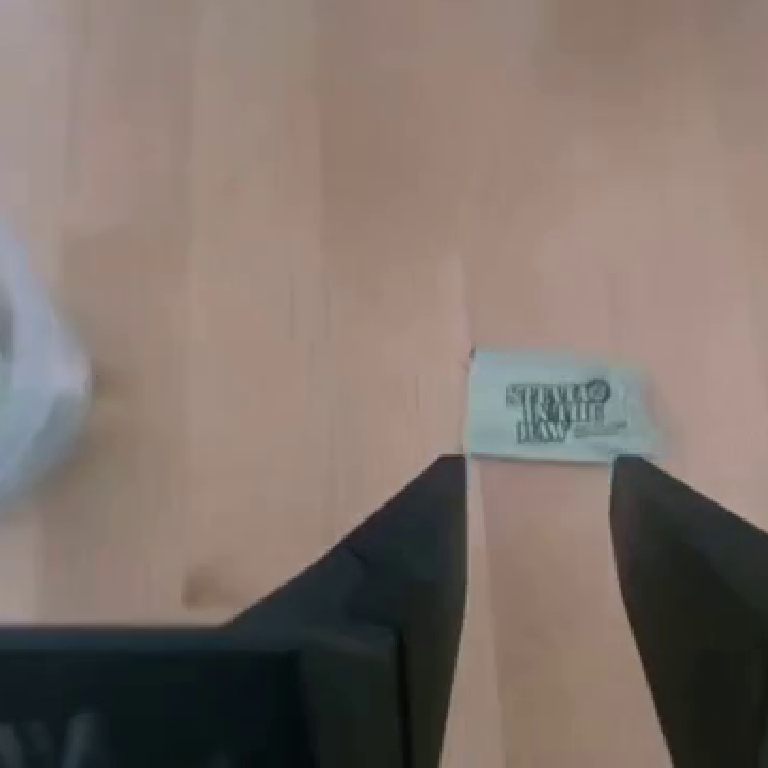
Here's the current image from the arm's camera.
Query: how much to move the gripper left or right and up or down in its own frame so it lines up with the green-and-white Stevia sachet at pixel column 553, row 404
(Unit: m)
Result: It's 0.016 metres to the right and 0.027 metres down in the gripper's frame.
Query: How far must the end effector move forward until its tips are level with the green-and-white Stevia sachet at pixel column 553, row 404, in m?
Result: About 0.107 metres along the axis.
